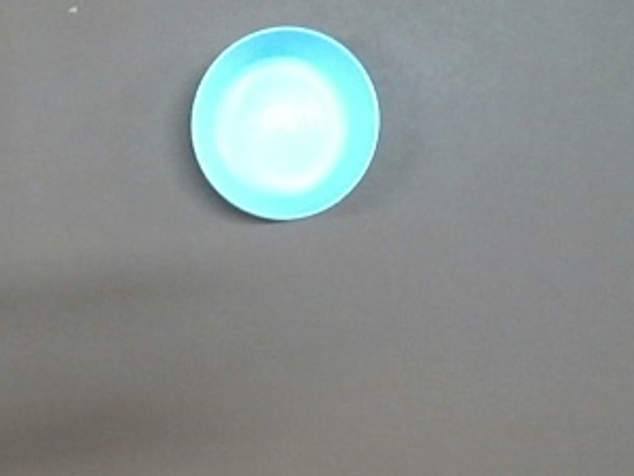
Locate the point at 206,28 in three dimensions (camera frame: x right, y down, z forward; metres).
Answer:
(-0.077, -0.140, 0.569)

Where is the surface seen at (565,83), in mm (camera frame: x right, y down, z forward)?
(166, -102, 600)

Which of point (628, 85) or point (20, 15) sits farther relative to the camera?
point (628, 85)

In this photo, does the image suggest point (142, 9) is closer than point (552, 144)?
Yes

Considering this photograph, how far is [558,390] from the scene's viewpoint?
0.618m

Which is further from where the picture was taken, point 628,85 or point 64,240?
point 628,85

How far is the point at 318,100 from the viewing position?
0.579m

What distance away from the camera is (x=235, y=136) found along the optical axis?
0.574m

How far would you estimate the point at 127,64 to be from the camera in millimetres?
564

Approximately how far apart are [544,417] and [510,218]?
0.490 ft

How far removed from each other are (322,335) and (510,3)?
0.257m

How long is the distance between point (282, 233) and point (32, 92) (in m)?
0.199

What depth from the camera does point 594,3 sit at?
598mm

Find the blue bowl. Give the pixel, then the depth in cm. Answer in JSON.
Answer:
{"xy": [286, 123], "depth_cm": 57.8}

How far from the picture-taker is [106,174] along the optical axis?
568 millimetres

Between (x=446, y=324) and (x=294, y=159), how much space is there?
0.161 m

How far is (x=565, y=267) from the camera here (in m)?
0.611

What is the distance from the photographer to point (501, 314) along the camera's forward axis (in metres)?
0.608
